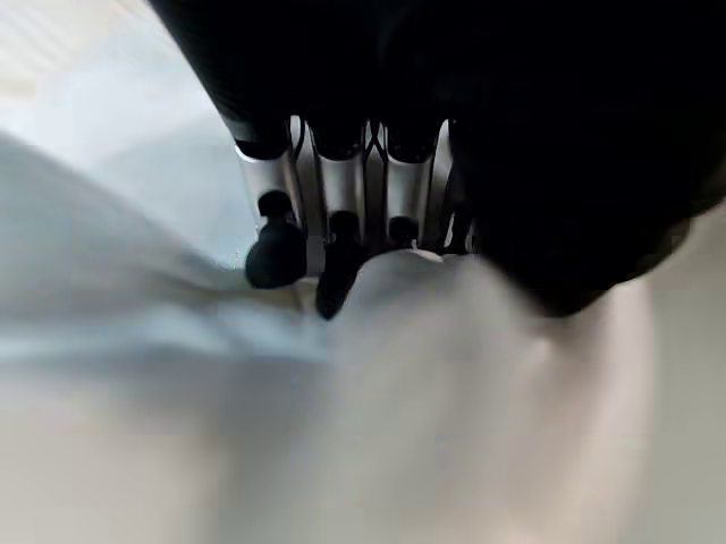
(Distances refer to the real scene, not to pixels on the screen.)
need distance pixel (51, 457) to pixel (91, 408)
1.7 centimetres.
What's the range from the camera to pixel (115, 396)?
12.5 centimetres.
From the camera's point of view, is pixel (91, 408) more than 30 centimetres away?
No.
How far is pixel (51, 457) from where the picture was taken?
11.2 centimetres.
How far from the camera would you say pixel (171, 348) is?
13.4 centimetres.
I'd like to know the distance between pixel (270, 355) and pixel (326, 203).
5.8 centimetres.
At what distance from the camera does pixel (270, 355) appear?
12.9 centimetres.
